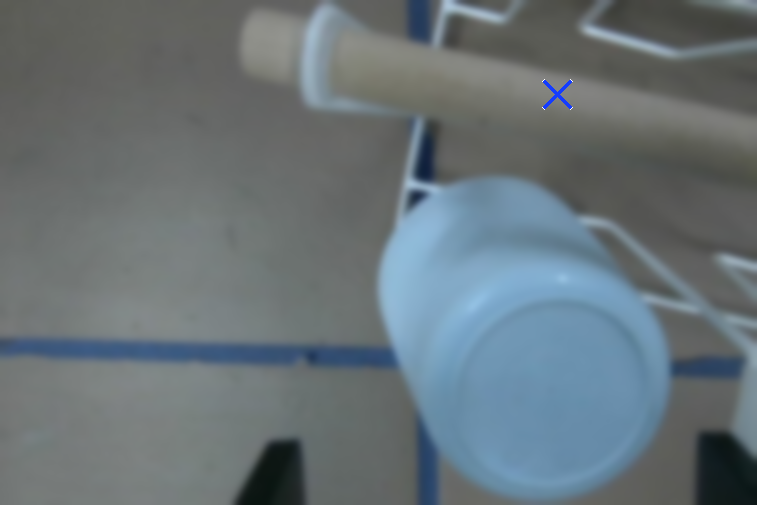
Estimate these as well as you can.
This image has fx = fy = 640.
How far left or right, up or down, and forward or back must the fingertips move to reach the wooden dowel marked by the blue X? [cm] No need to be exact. Right: 1 cm, up: 9 cm, back: 4 cm
